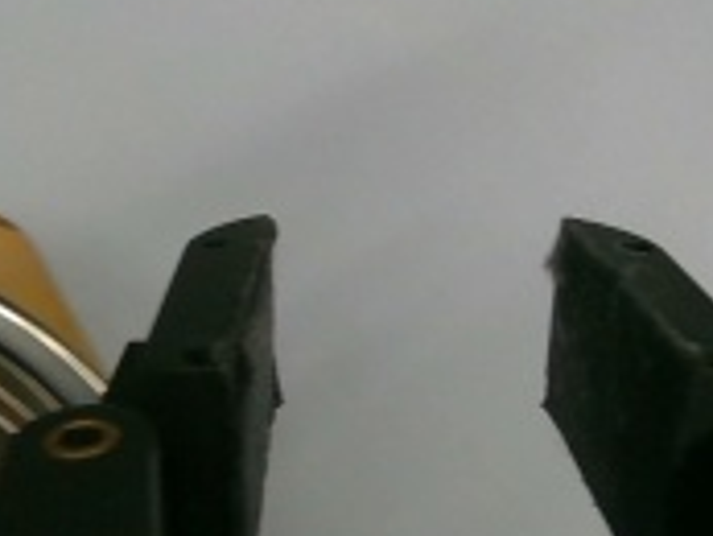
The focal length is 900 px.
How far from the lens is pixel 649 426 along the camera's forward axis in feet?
0.27

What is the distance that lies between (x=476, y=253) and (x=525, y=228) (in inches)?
0.55

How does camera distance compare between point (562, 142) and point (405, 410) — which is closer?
point (405, 410)

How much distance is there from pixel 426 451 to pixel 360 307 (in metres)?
0.03

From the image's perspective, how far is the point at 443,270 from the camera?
204 mm

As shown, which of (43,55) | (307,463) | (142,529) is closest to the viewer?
(142,529)

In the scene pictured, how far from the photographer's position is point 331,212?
20.5cm

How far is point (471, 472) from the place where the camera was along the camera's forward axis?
0.19 metres

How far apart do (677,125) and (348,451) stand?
0.12 meters

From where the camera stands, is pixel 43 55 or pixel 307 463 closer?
pixel 307 463

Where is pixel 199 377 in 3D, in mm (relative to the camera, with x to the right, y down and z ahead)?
(-13, 9, 75)

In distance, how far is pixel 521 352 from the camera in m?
0.20

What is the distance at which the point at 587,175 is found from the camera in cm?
21.8

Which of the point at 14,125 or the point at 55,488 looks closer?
the point at 55,488

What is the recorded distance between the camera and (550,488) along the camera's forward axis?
0.19 meters

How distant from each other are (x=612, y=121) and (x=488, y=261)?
0.05 meters

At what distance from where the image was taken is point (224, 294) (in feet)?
0.29

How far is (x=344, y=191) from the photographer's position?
0.21 meters

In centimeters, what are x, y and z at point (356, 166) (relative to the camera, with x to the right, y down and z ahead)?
(0.0, -2.4, 21.0)

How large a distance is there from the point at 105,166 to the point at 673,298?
0.15m

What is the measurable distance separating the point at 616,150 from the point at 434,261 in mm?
57

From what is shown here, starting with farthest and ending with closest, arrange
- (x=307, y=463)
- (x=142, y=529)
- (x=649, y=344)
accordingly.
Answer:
(x=307, y=463)
(x=649, y=344)
(x=142, y=529)

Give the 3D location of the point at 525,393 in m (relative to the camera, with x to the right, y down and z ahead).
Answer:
(0.037, 0.027, 0.196)
